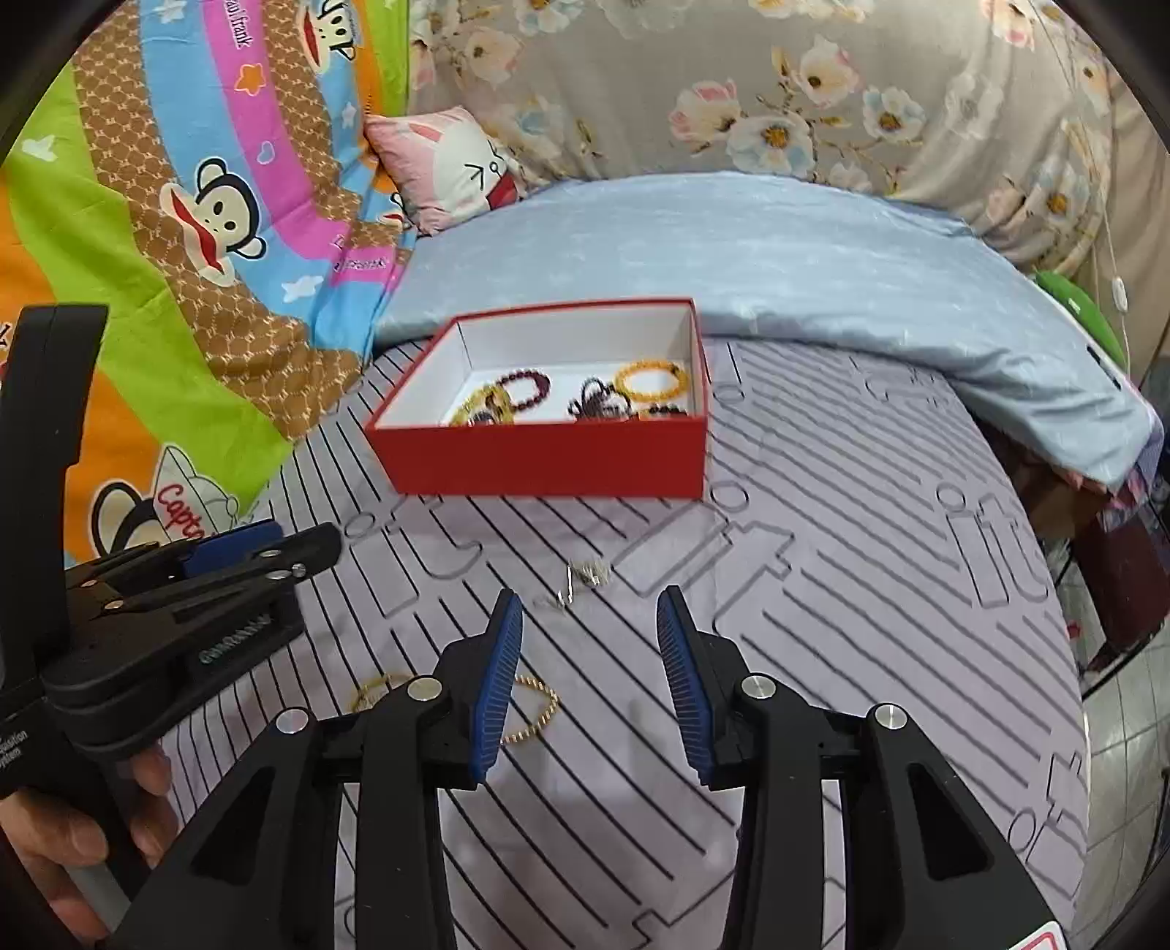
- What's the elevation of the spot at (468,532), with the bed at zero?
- ~0 cm
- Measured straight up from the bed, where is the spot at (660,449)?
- ~4 cm
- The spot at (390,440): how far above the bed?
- ~6 cm
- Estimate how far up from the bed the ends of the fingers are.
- ~10 cm
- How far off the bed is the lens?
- ~22 cm
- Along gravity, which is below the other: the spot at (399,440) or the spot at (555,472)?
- the spot at (555,472)
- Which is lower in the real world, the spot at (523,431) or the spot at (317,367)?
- the spot at (317,367)
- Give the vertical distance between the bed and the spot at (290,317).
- ~9 cm
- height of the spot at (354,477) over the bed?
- ~0 cm
